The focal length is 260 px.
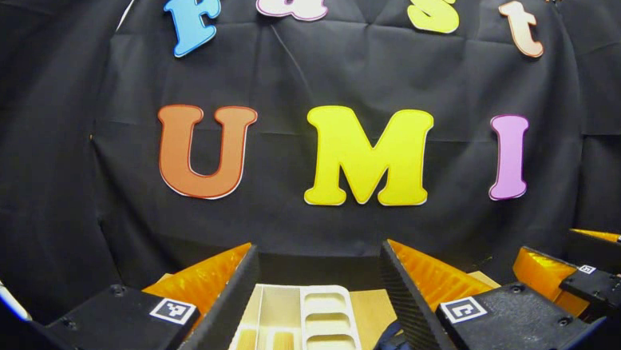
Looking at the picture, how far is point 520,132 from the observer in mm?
555

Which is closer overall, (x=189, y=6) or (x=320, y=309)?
(x=320, y=309)

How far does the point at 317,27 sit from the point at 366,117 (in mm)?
334

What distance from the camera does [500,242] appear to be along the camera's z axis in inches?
23.77

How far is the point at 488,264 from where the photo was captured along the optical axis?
620 millimetres

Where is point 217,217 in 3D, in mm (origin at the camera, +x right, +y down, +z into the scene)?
(-245, 134, 633)

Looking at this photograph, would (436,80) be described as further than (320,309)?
Yes

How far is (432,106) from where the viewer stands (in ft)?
2.012

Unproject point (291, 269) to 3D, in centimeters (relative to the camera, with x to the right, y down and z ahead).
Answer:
(-5.3, 29.4, 64.4)

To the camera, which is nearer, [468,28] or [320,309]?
[320,309]

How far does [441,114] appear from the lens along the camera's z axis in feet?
2.007

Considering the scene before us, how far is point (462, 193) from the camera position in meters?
0.629

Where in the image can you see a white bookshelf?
(302,330)

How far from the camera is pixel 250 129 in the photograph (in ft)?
2.053

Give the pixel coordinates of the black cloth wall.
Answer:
(55, 170)

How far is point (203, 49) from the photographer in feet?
2.000

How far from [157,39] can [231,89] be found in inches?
14.25

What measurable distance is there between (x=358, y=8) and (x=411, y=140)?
1.590 feet

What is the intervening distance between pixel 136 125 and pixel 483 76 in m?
1.045
